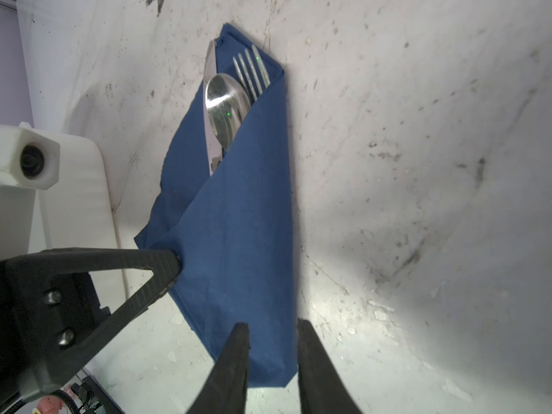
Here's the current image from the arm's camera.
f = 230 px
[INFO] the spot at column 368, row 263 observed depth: 11.3 cm
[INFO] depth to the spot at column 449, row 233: 9.4 cm
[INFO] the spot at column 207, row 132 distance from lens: 16.3 cm
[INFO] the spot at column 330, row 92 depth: 11.4 cm
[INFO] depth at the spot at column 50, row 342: 11.6 cm
